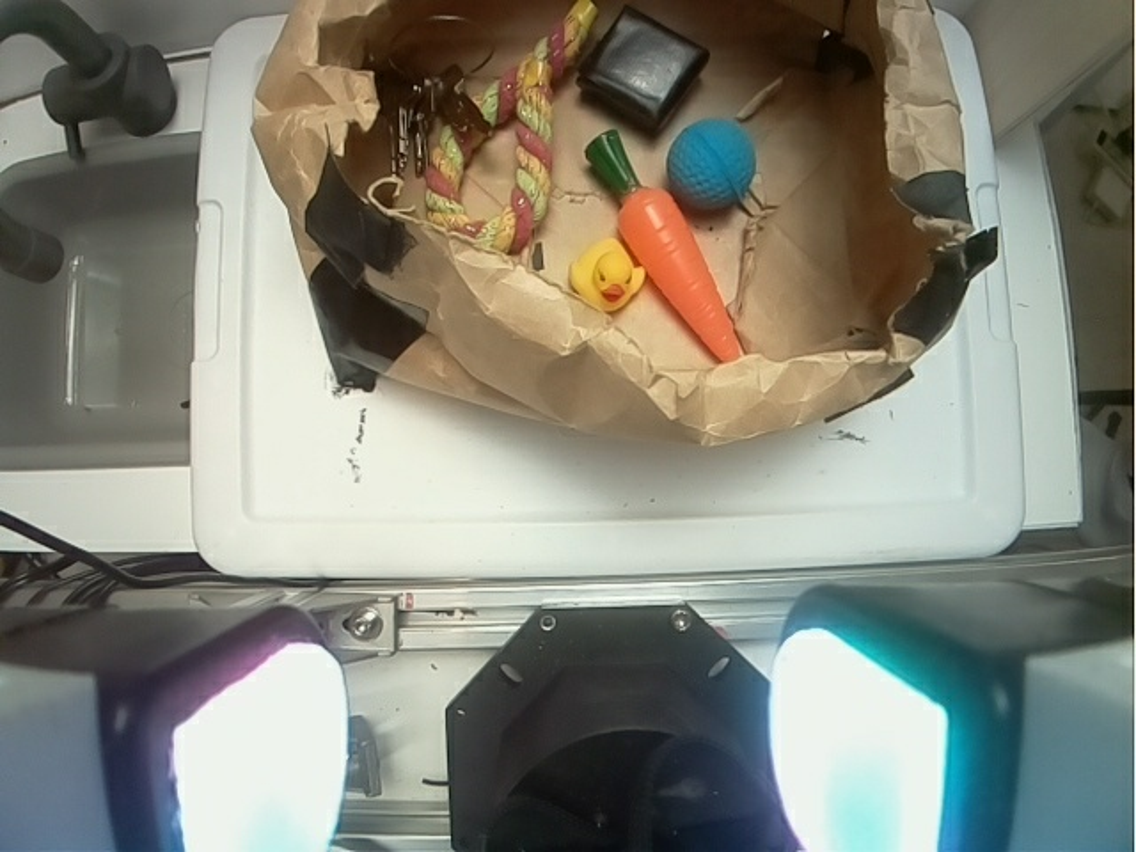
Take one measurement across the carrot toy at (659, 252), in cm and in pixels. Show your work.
True span ≈ 2.7 cm
Opposite edges: (640, 264), (692, 233)
Apparent span = √((692 − 640)² + (264 − 233)²) = 61 px
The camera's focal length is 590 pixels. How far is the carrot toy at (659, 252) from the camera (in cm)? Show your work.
Distance = focal length × true span ÷ apparent span = 590 × 2.7 ÷ 61 = 26.1 cm
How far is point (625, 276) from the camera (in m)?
0.263
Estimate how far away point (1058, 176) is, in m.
0.286
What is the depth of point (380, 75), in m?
0.281
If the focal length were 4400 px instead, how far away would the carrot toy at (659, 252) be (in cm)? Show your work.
Distance = focal length × true span ÷ apparent span = 4400 × 2.7 ÷ 61 = 194.8 cm
